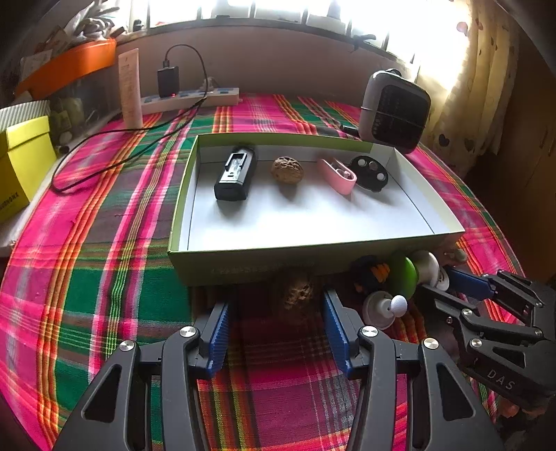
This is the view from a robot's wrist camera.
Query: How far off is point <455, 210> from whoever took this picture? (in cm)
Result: 23.3 cm
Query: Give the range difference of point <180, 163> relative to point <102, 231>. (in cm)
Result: 6.9 cm
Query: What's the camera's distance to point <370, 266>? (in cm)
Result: 13.2 cm
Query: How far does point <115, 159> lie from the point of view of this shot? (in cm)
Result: 21.0 cm
